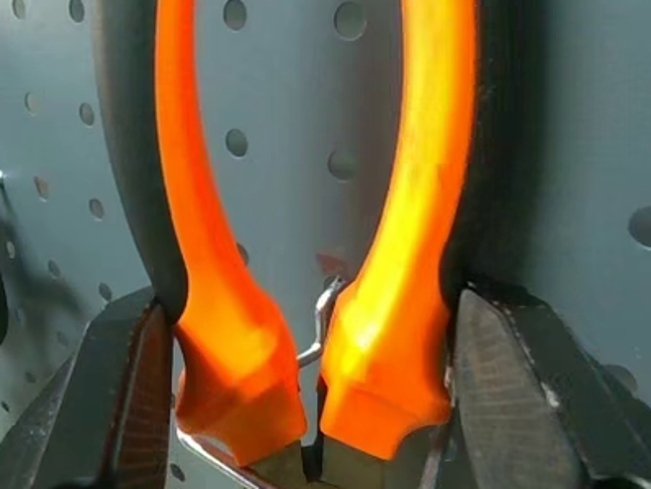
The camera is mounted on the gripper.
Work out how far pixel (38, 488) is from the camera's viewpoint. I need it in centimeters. It's about 5.9cm away.
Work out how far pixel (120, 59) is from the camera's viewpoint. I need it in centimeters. It's about 6.8cm away.
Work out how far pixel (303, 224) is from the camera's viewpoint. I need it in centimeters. It's about 12.5cm away.
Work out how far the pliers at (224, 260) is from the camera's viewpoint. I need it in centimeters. It's about 8.5cm away.
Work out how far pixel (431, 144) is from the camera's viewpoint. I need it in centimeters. It's about 8.1cm away.
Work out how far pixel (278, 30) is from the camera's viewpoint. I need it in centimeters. It's about 11.5cm away.
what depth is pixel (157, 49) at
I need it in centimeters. 6.8cm, roughly.
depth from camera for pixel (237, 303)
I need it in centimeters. Roughly 8.7cm.
